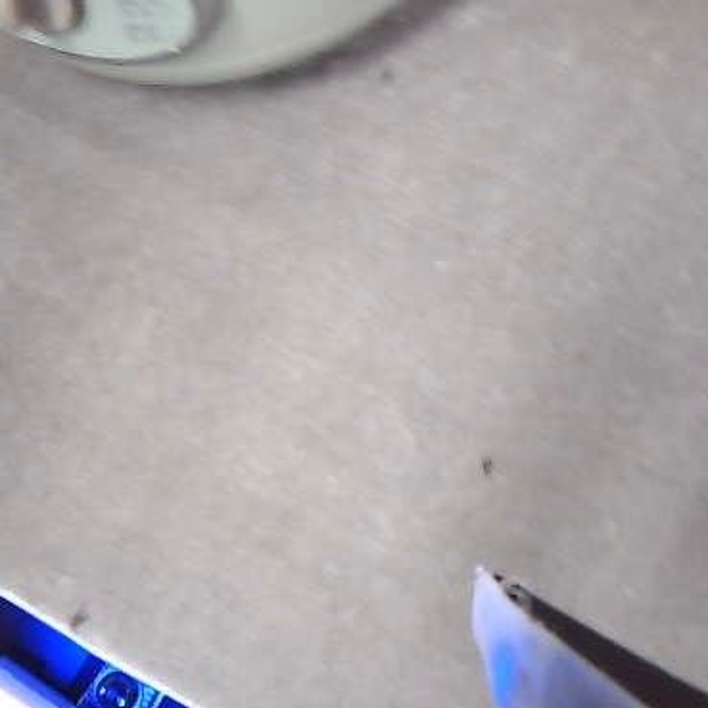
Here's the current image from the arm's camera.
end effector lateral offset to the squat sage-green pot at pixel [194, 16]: left: 0.016 m
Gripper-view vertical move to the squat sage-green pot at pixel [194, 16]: up
